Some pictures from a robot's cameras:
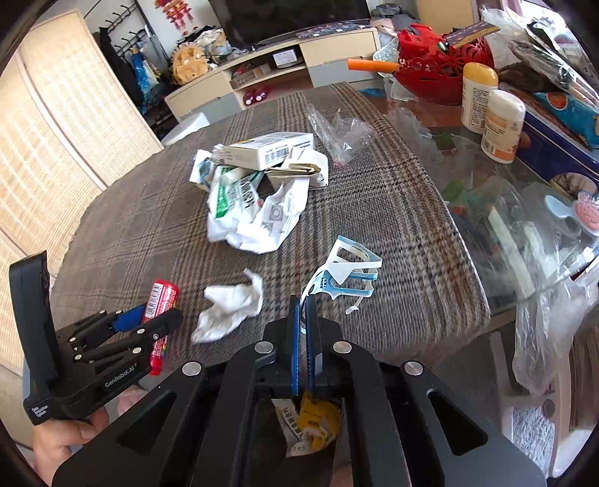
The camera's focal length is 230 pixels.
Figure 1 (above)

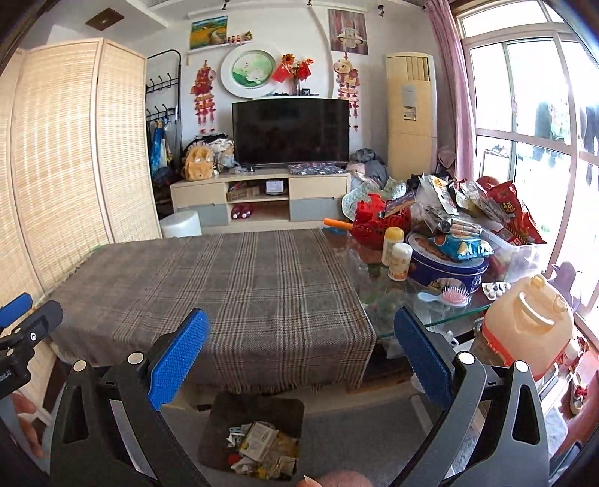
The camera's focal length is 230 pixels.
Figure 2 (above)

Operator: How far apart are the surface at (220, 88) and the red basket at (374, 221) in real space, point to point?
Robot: 2139 mm.
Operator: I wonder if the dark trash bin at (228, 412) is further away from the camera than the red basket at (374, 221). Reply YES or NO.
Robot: NO.
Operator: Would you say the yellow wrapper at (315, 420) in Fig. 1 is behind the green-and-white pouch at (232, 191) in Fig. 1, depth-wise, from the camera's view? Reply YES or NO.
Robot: YES.
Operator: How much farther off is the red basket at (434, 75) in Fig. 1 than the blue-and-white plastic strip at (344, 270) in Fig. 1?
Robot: 84 mm.
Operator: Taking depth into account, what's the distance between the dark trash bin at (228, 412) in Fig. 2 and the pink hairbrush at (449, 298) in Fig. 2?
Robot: 533 mm.
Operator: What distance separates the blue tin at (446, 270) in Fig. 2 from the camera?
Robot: 448 mm.
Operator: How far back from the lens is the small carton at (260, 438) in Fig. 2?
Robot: 385 mm.
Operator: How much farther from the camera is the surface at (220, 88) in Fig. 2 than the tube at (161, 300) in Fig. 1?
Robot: 1610 mm.
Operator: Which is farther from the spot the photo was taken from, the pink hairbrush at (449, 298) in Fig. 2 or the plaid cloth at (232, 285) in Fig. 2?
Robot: The plaid cloth.
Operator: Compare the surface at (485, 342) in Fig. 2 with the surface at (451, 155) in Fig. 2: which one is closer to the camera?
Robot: The surface at (485, 342) in Fig. 2.
